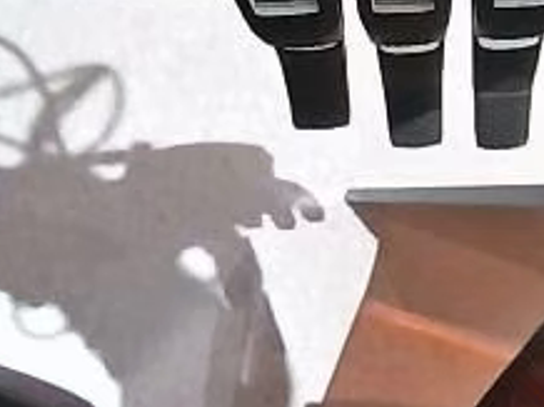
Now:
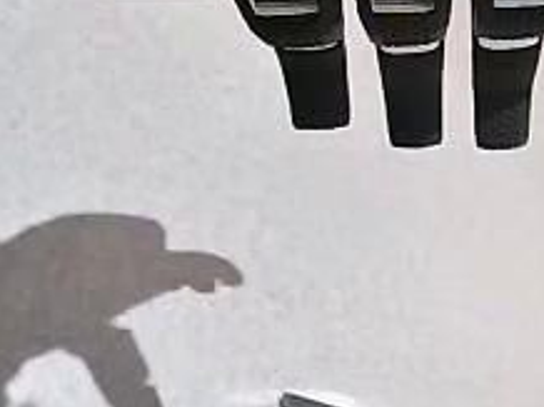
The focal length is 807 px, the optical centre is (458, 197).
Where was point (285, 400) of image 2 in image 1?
[349, 195]
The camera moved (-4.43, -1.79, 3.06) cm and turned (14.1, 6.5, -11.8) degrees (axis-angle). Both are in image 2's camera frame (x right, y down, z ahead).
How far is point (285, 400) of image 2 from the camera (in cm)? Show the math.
In image 1: (349, 195)
Lens distortion: small
Corrected for the turn = (349, 195) rotated by (-14.1, -6.5, 11.8) degrees = (232, 365)
Disparity in x = 232 - 285 = -53 px
Pixels from centre = 232 - 458 = -226 px
Depth = (focal length · move right - pixels from centre · move ahead) / disparity = (807 · (-4.43) - (-226) · 3.06) / (-53) = (-3575.01 - (-691.56)) / (-53) = -2883.45 / (-53) = 54.4 cm
